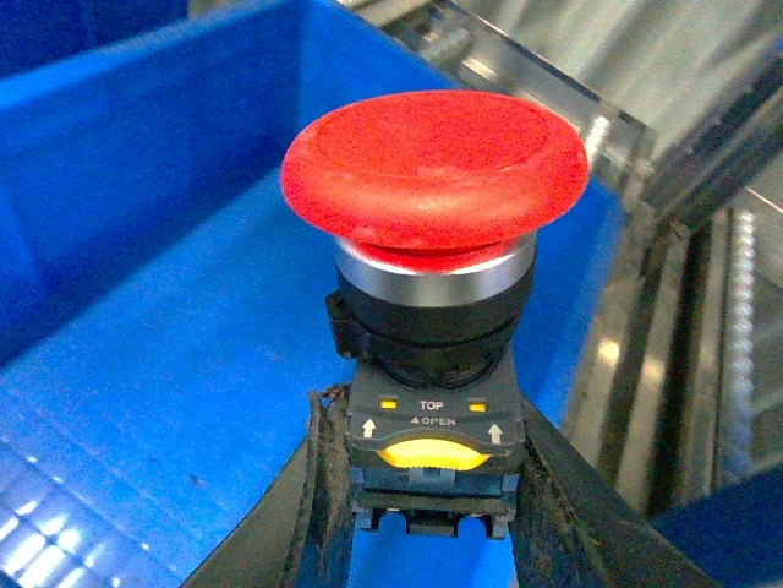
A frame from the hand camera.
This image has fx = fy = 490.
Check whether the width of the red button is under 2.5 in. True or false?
True
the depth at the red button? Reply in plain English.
Depth: 2.4 in.
